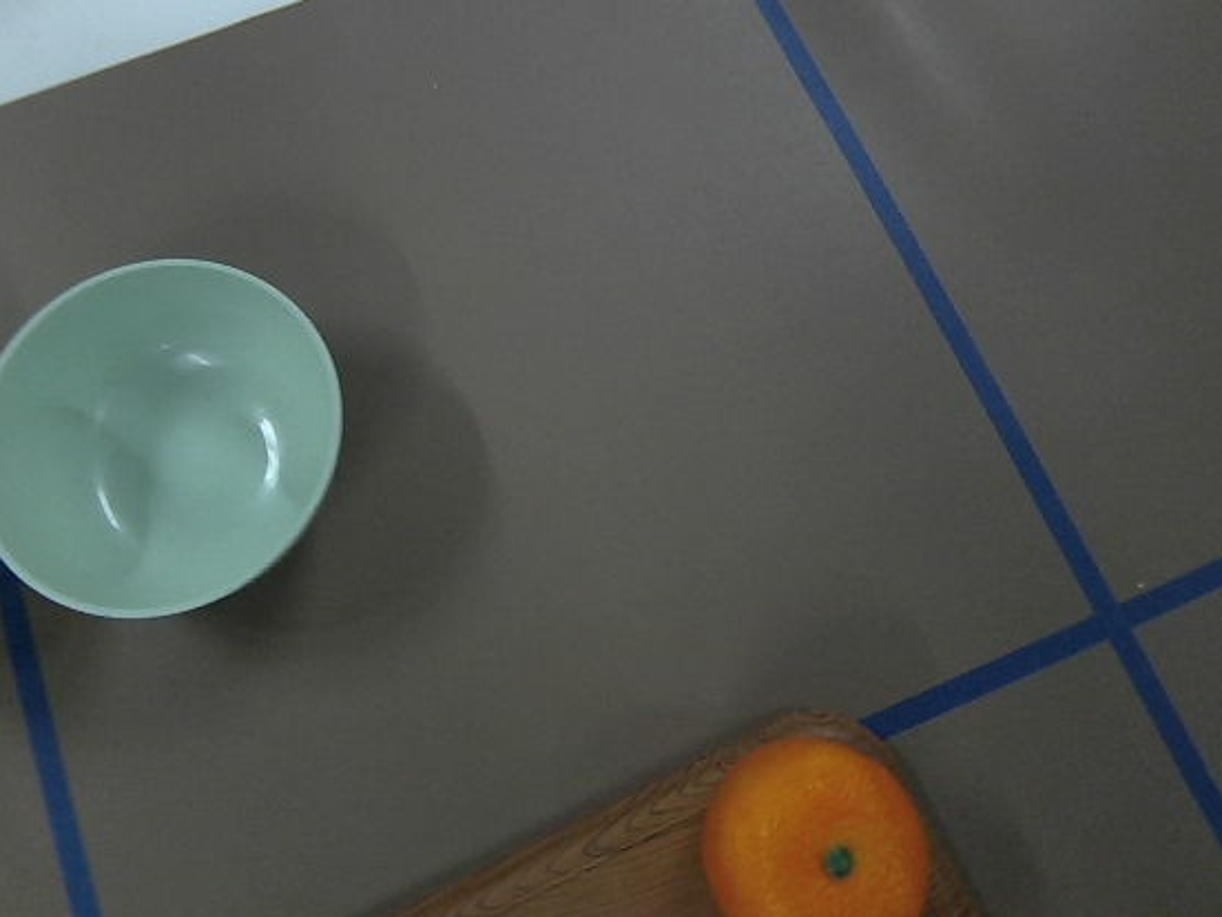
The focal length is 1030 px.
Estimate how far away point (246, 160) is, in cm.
47.2
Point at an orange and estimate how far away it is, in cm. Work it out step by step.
Location: (811, 833)
Endpoints: (705, 829), (924, 829)
Span in pixels = 924 - 705 = 219 px
True span ≈ 6.9 cm
Distance = focal length · true span / span in pixels = 1030 · 6.9 / 219 = 32.5 cm
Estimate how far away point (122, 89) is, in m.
0.485
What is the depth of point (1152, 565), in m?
0.408
